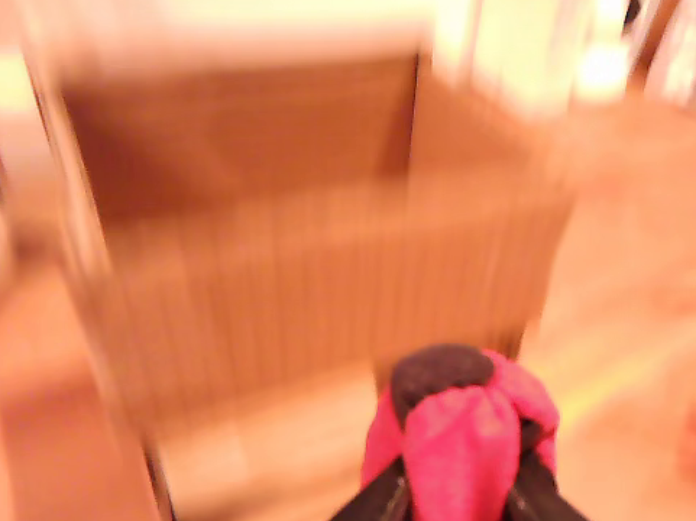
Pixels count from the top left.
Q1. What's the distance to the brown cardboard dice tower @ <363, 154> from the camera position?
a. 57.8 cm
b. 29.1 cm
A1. b.

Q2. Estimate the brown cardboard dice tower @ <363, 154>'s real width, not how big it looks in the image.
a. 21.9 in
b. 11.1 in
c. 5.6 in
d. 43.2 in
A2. c.

